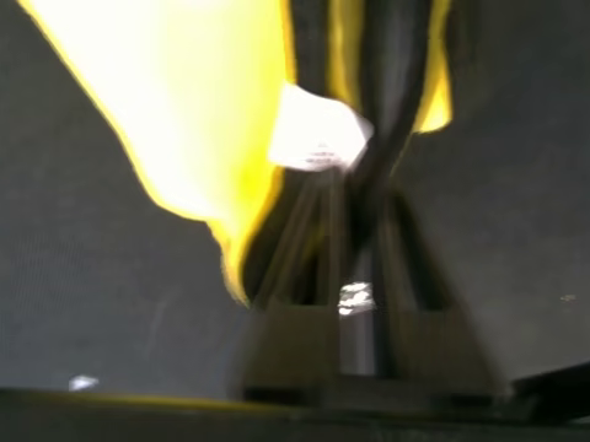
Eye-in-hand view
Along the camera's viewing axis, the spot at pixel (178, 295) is 9.6 inches out.
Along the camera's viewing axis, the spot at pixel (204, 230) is 8.5 inches out.
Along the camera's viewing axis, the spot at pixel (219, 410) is 2.2 inches out.
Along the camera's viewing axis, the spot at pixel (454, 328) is 3.4 inches out.
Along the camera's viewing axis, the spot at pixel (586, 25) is 6.0 inches out.
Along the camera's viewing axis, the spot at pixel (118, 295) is 9.6 inches out.
